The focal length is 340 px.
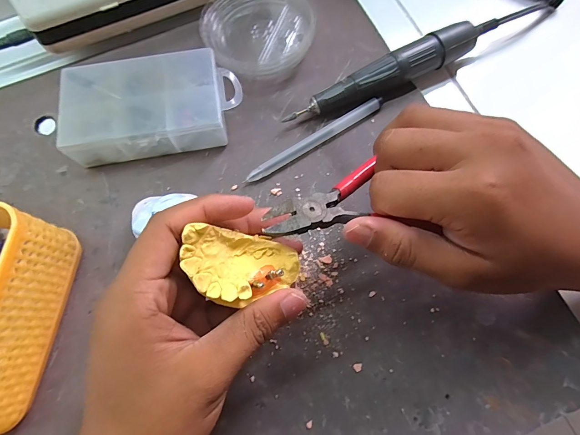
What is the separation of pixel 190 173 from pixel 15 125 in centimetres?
15.6

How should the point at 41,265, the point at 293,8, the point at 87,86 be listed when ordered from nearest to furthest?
the point at 41,265 → the point at 87,86 → the point at 293,8

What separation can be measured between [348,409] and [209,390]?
10.9 centimetres

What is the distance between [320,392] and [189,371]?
106 mm

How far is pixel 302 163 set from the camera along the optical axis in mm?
266

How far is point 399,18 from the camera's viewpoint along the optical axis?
1.029 feet

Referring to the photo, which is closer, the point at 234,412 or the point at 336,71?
the point at 234,412

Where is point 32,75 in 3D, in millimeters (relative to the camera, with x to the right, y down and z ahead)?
(-227, -125, 297)

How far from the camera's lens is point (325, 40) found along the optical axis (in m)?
0.30

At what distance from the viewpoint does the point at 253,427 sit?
21.0 centimetres

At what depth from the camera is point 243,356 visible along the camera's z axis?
157mm

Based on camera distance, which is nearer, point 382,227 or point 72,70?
point 382,227

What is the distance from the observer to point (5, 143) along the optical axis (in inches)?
10.84

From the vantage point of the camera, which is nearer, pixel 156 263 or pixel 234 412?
pixel 156 263

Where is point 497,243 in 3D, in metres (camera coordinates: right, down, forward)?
(0.092, 0.011, 0.149)

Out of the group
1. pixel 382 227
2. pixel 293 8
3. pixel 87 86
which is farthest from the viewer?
pixel 293 8

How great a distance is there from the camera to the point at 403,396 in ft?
0.70

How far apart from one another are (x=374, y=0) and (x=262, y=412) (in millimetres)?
361

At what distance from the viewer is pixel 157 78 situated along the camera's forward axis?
25.6 cm

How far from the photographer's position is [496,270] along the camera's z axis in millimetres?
157

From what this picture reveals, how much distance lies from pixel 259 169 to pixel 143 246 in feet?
0.41

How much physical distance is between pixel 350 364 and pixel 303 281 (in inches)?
2.45

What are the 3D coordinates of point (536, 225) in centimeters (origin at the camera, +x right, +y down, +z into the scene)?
(10.6, 0.3, 14.5)
